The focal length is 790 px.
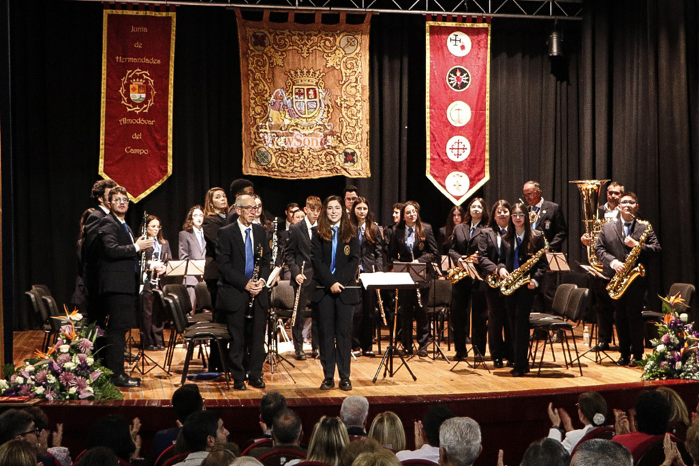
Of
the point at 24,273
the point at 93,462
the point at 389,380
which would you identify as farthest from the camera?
the point at 24,273

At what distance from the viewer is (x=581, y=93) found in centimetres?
1212

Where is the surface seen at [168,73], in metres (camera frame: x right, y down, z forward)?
(-2.62, -2.31, 11.49)

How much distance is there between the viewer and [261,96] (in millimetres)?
11695

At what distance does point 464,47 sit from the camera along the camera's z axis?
1202cm

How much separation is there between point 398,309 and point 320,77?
5309 mm

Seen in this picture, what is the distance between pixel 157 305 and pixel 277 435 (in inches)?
216

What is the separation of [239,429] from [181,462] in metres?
1.92

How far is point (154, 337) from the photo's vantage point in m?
9.52

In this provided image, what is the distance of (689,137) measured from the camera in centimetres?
945

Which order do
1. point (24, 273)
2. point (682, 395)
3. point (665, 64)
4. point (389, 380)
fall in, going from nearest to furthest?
point (682, 395)
point (389, 380)
point (665, 64)
point (24, 273)

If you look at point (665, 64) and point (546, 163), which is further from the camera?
point (546, 163)

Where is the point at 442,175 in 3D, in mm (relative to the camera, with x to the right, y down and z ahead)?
(1421, -879, 12141)

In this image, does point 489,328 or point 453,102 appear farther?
point 453,102

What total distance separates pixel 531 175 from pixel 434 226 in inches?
69.2

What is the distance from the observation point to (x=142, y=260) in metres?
7.19

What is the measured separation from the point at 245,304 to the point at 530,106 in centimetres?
751

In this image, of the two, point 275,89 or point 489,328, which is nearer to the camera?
point 489,328

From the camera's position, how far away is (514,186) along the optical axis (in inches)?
495

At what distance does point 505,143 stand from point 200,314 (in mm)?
6361

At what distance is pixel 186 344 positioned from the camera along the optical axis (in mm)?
9047

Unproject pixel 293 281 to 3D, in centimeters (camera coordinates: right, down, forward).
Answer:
(-60, 52, 844)

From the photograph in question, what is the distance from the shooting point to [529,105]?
12711mm
